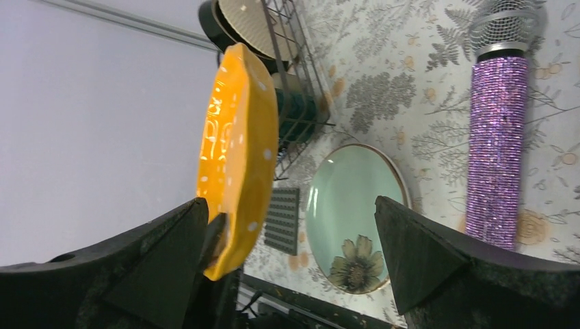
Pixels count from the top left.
Is the purple glitter microphone neither left of the centre nor in the exact middle of the photo?
[a] yes
[b] no
[a] yes
If the purple glitter microphone were pushed to the left in the image, would it end up nearer the photo's centre?
[a] no
[b] yes
[b] yes
